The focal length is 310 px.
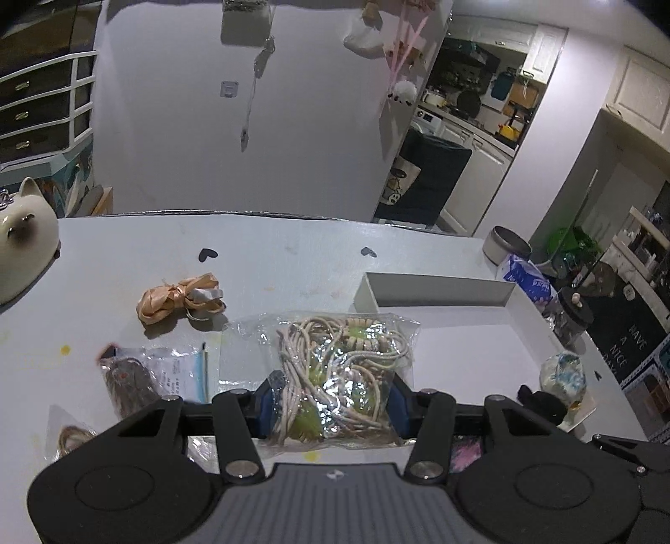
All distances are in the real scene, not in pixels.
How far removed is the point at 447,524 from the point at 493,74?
3.282m

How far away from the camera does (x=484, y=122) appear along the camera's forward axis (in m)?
2.291

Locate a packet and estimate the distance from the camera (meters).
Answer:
(155,377), 0.260 meters

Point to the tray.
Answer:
(436, 289)

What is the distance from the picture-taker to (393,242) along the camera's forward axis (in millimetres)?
560

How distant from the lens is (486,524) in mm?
39

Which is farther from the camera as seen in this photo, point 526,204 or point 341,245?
point 526,204

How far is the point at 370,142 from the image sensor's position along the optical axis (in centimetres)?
105.4

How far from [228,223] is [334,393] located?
0.413 m

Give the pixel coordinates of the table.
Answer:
[272, 251]

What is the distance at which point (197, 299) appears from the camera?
307 millimetres

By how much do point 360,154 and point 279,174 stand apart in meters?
0.312

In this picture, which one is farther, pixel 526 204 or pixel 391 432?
pixel 526 204

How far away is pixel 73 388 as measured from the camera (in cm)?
22.0

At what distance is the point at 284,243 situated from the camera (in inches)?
18.43

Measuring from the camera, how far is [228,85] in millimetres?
769

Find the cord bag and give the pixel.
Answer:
(339, 377)

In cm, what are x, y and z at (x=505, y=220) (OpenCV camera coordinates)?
(112.1, -54.2, 177.5)

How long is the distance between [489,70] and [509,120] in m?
0.844

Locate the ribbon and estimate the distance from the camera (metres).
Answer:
(178,297), 0.310 metres

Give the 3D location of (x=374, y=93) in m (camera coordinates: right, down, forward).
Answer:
(0.141, -0.732, 0.904)

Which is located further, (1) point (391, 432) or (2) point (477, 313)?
(2) point (477, 313)
